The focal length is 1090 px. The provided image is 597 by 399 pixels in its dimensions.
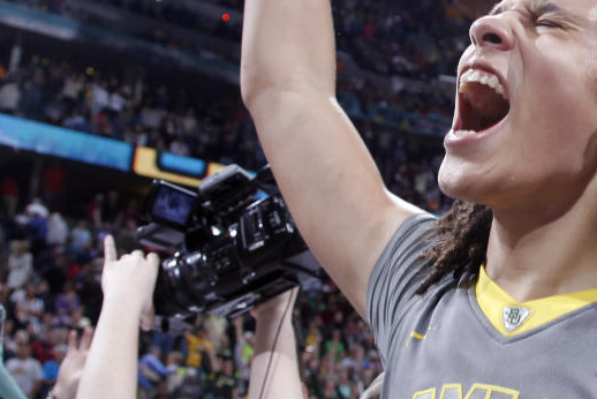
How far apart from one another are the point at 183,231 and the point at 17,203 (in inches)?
695

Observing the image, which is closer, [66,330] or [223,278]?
[223,278]

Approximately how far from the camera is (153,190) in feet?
8.29

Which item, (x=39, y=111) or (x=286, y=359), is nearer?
(x=286, y=359)

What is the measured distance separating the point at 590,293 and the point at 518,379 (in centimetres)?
15

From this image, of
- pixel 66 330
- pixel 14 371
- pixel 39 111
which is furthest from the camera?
pixel 39 111

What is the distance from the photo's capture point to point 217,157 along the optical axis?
69.6ft

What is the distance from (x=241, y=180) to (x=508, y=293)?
126 centimetres

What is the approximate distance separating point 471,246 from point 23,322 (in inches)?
471

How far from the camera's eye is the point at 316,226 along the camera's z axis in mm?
1666

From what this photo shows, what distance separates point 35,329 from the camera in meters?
12.0

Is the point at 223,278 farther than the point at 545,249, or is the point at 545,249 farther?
the point at 223,278

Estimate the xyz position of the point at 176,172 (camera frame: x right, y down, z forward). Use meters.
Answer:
(-2.19, -0.52, 20.59)

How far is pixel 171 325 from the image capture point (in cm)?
263

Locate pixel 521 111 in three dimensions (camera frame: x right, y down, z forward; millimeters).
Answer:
(291, -114, 1407)

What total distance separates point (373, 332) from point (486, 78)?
44 cm

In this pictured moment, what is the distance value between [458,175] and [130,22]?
2140 cm

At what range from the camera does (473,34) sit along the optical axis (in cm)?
148

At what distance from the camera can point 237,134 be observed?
21.7 metres

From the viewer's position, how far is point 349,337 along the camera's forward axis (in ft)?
55.9

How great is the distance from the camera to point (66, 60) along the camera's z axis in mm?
22558

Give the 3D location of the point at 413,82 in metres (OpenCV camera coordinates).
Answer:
(2.56, -2.61, 24.37)

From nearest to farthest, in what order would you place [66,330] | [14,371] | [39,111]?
[14,371] < [66,330] < [39,111]
